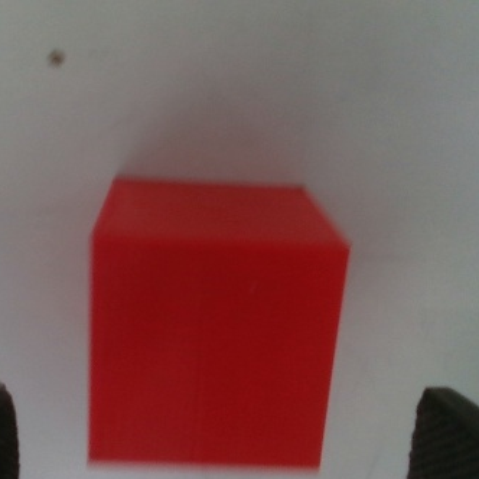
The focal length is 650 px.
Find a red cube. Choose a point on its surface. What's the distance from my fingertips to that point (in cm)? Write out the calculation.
Where the fingertips would meet: at (216, 432), depth: about 11.9 cm
Red cube: at (214, 339), depth: about 13.4 cm
Forward = object depth - fingertip depth = 13.4 - 11.9 = 1.5 cm
Right of the fingertips: about 0.0 cm
Down from the fingertips: about -1.5 cm
Distance = sqrt(forward^2 + right^2 + down^2) = sqrt(1.5^2 + 0.0^2 + (-1.5)^2) = 2.1 cm
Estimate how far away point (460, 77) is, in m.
0.16
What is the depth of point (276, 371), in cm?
13.8
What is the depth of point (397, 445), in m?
0.20
